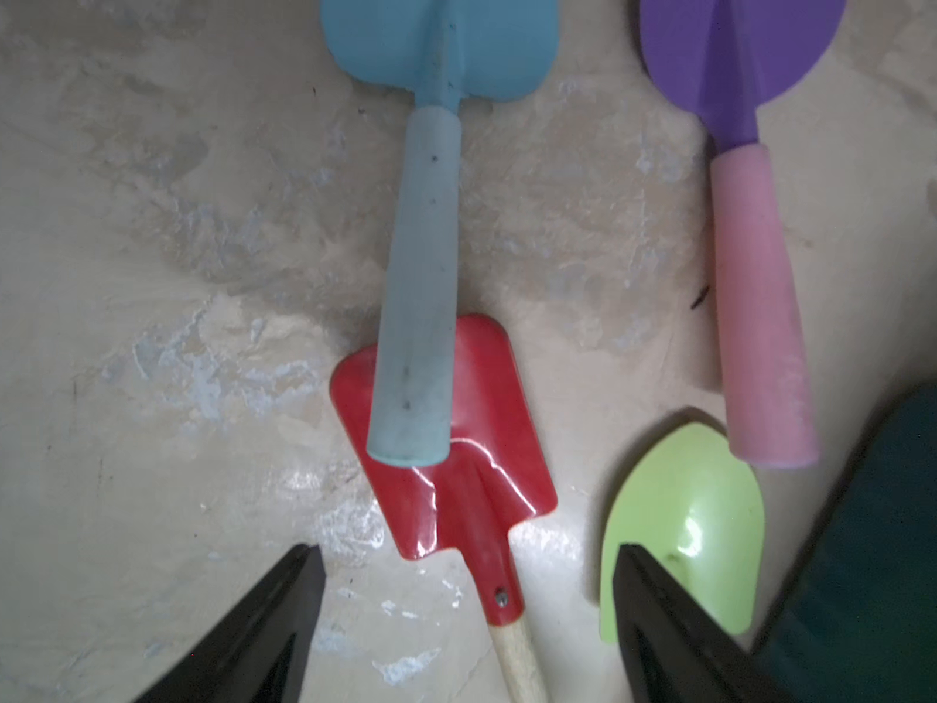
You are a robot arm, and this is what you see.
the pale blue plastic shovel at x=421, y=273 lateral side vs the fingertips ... left
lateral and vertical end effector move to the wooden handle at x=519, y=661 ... right: 19 millimetres, down: 87 millimetres
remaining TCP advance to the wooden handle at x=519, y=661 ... 22 millimetres
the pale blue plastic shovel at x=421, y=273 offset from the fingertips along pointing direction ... 46 millimetres
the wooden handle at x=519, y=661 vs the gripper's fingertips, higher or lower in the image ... lower
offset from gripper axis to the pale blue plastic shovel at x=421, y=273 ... left: 14 millimetres, up: 53 millimetres
